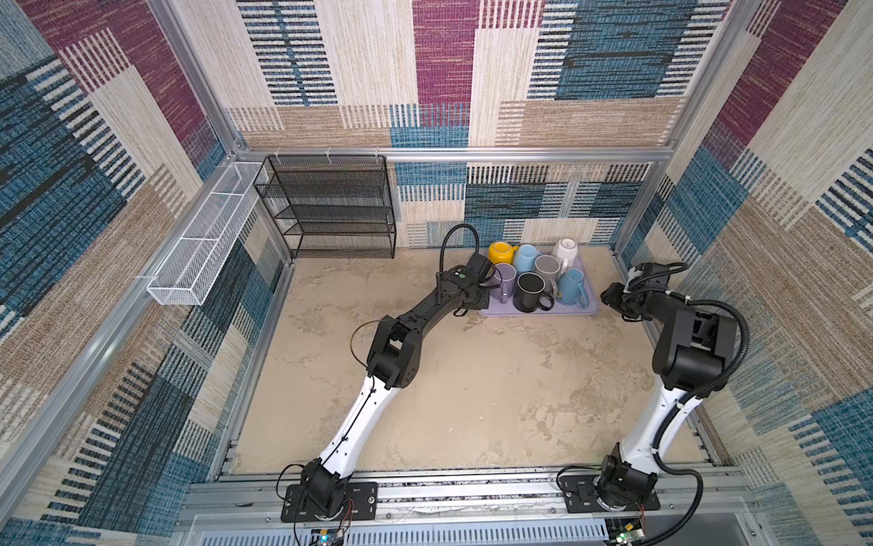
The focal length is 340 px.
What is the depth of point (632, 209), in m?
1.119
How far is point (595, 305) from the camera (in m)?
1.068
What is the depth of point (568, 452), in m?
0.813
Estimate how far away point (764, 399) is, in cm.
71.4
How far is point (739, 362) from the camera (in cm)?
49.4
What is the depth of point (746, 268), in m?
0.747
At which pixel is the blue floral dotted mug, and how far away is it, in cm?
(571, 291), 103.1 cm
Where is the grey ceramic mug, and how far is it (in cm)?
(549, 266), 103.9 cm
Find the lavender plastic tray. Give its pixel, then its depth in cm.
(494, 308), 107.9 cm
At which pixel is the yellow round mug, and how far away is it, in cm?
(499, 252), 109.6 cm
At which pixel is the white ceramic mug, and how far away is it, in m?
(567, 247), 1.089 m
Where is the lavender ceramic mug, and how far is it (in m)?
(503, 292), 1.033 m
